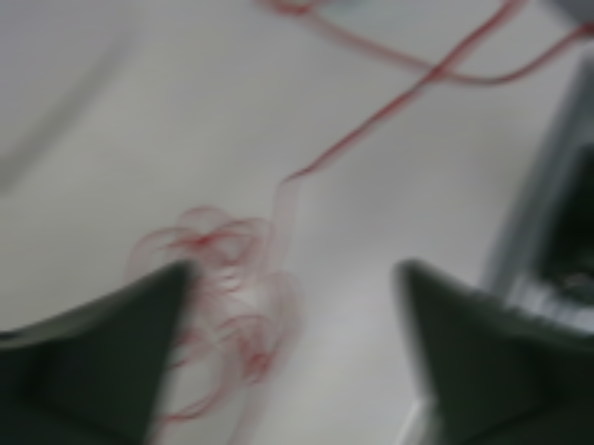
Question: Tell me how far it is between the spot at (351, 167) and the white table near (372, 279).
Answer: approximately 4.2 in

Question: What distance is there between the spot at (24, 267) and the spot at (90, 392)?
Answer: approximately 9.2 in

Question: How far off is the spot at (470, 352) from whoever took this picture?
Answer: approximately 3.6 in

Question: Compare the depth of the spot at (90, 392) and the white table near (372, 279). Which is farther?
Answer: the white table near (372, 279)

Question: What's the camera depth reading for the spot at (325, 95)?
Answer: approximately 13.9 in

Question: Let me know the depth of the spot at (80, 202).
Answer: approximately 10.9 in

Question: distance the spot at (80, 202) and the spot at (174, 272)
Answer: approximately 7.6 in

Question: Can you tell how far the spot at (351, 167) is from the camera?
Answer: approximately 13.5 in

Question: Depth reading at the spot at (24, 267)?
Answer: approximately 10.1 in

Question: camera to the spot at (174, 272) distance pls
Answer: approximately 5.2 in

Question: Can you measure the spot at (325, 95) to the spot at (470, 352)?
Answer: approximately 12.1 in

